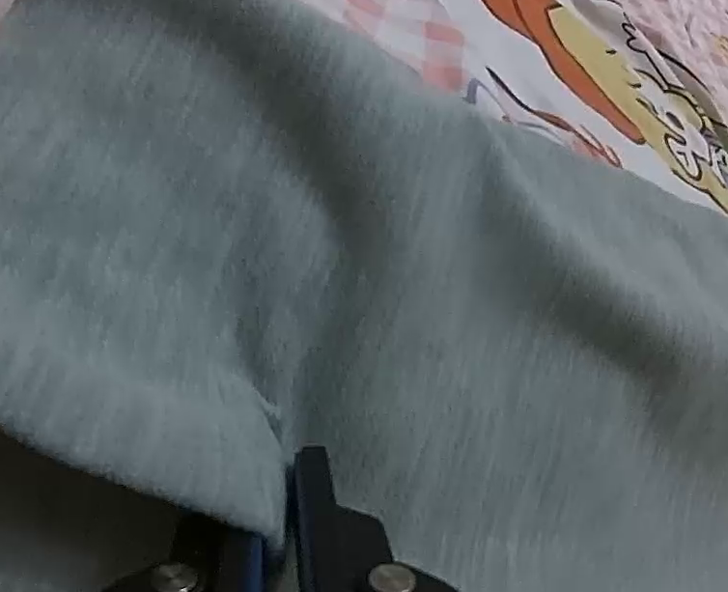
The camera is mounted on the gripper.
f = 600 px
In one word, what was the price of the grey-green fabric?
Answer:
Unknown; a photo can't show it.
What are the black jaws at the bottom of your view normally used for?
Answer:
Gripping and holding objects.
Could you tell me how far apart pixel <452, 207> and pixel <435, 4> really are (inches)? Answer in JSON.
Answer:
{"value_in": 6.4}
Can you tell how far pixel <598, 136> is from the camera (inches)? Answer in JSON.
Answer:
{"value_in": 9.7}
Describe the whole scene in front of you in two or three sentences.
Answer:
A grey-green piece of fabric with soft folds fills most of the view, and my black gripper jaws are at its lower edge, with some of the cloth between them. In the upper right, behind it, is a white cloth with a cartoon print in yellow and orange and a pink checked pattern.
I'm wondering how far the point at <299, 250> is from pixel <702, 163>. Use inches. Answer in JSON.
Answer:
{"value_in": 11.6}
